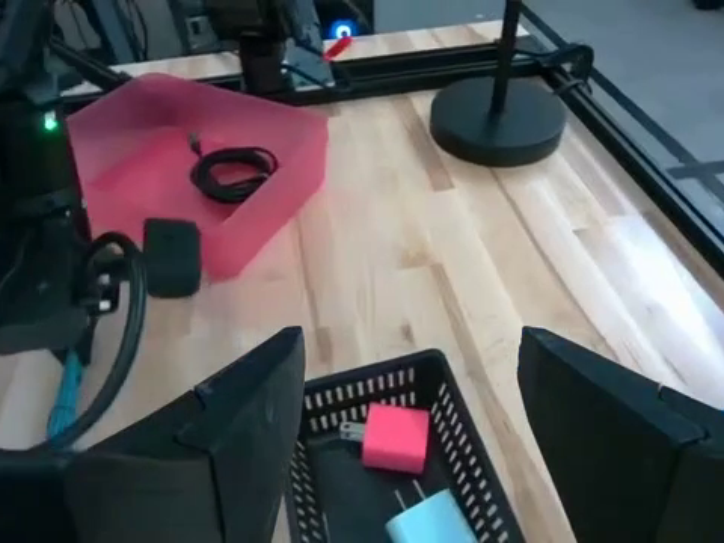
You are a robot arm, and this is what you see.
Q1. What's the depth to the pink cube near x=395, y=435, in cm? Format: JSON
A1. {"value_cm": 30.8}

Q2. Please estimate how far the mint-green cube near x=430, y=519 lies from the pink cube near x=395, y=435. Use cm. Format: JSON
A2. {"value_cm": 5.2}

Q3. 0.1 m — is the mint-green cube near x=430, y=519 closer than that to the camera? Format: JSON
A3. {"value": false}

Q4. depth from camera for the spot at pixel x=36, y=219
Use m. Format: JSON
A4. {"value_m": 0.282}

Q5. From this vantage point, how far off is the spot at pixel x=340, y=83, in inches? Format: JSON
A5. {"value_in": 25.1}

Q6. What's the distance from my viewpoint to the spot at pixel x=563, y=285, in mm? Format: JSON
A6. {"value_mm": 421}

